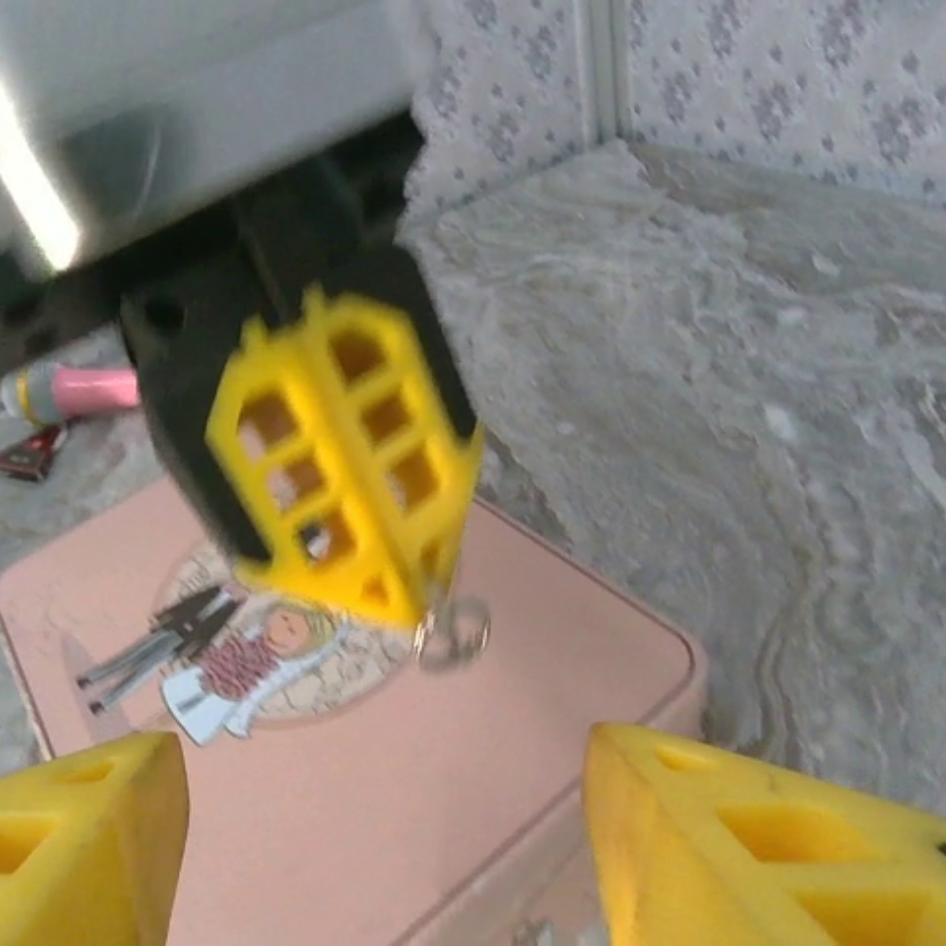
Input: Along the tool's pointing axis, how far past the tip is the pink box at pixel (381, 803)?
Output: approximately 0.084 m
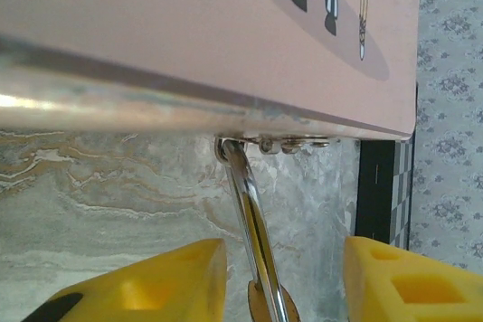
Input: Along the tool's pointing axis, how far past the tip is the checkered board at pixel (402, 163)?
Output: approximately 0.326 m
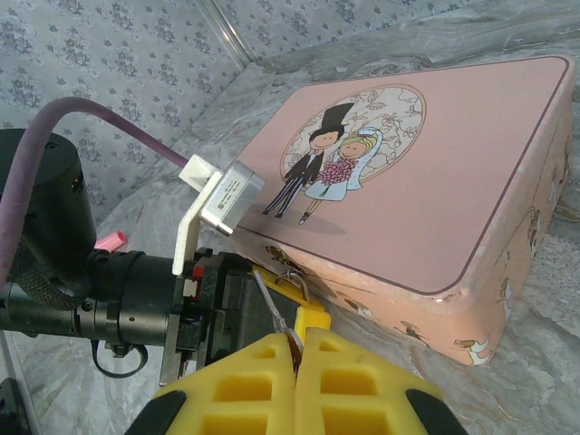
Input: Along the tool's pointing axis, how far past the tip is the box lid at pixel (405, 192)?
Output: approximately 0.120 m
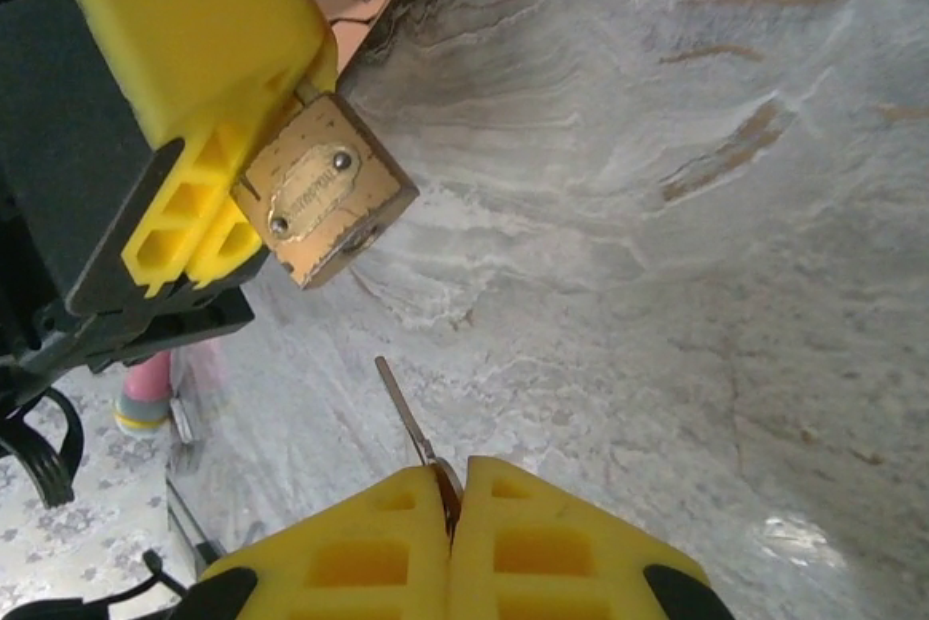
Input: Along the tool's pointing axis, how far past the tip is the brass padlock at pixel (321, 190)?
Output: approximately 0.040 m
